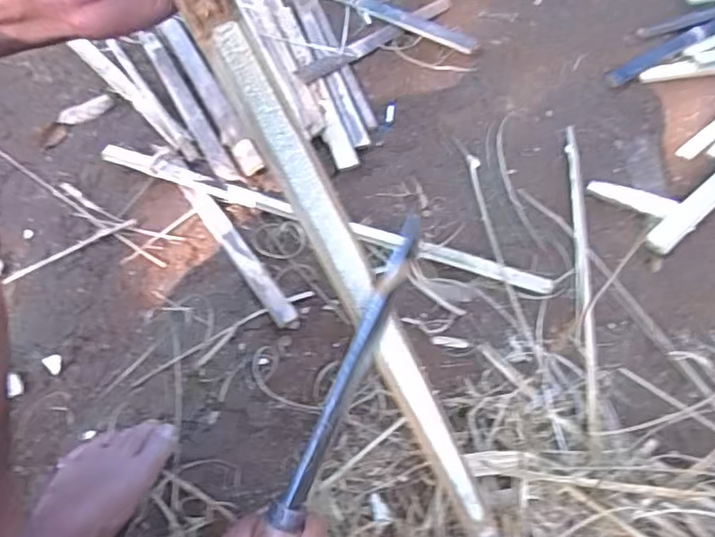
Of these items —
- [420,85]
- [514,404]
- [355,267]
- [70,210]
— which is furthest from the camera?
[420,85]

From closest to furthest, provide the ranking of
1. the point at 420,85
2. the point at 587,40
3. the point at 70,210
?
1. the point at 70,210
2. the point at 420,85
3. the point at 587,40

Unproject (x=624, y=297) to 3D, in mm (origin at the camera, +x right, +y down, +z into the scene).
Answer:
(342, 37, 778)

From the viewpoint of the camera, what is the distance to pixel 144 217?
83.0 cm

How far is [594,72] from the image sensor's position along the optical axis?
1.041 metres

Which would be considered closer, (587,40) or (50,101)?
(50,101)

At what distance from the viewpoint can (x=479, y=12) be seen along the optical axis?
3.749 feet

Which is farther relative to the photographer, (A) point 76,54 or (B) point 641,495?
(A) point 76,54

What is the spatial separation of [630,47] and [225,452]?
1000 millimetres

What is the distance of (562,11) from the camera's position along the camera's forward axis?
116.7cm

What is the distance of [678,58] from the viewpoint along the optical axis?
1074 millimetres

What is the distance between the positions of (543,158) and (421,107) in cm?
20.8

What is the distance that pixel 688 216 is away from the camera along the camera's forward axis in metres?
0.856

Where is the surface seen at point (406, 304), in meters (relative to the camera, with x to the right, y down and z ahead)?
(0.063, 0.045, 0.778)

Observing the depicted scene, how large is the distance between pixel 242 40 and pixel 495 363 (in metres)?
0.503

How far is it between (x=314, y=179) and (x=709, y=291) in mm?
657

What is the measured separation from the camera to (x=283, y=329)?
0.732 meters

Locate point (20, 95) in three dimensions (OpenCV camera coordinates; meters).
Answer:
(-0.558, -0.286, 1.011)

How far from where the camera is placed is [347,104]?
0.974 metres

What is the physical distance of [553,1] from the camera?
1179 millimetres

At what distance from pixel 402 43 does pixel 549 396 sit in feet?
2.200

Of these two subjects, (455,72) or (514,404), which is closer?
(514,404)

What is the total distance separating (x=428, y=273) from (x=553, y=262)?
0.173 metres
